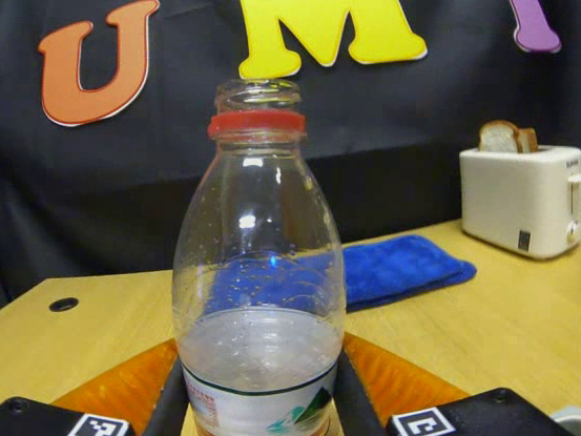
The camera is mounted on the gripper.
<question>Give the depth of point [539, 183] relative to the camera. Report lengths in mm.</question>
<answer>340 mm from the camera.</answer>
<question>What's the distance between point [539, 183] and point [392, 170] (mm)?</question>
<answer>It's about 259 mm.</answer>
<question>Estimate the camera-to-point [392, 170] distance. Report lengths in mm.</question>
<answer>551 mm.</answer>
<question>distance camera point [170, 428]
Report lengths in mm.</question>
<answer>The depth is 81 mm.</answer>
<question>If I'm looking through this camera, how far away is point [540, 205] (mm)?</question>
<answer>It's roughly 346 mm from the lens.</answer>
